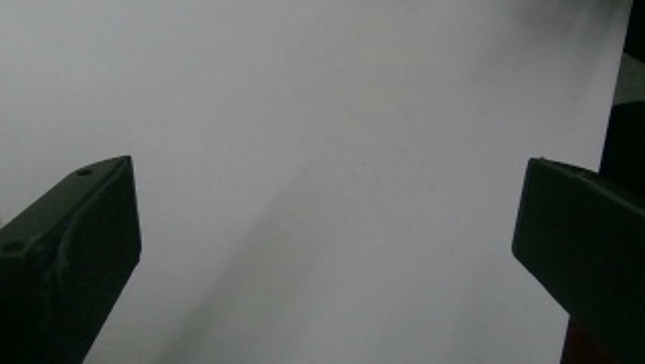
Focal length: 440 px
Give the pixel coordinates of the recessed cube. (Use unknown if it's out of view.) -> unknown
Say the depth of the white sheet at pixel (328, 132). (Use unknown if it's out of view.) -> Looks like 0.203 meters.
